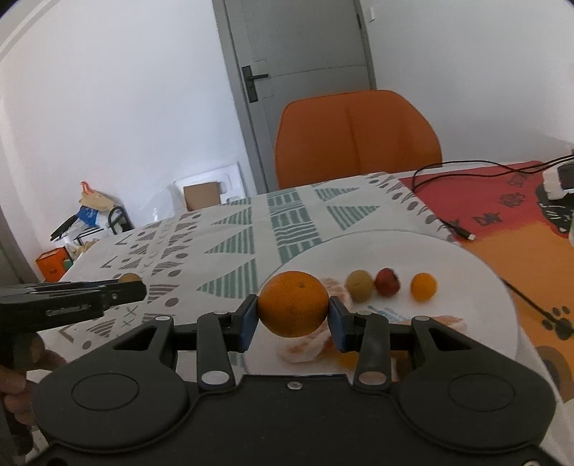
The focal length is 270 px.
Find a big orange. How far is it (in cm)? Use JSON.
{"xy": [293, 300], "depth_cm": 11.7}
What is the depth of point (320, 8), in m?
1.189
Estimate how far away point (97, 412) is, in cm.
3.5
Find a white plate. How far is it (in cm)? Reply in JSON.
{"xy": [471, 293], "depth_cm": 18.5}
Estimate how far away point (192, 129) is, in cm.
151.5
